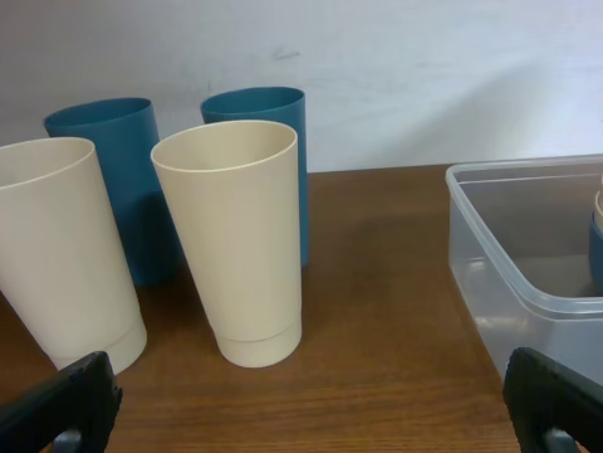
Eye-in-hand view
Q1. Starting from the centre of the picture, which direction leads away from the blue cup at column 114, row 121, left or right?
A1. right

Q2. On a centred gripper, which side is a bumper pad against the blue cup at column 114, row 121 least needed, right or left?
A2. right

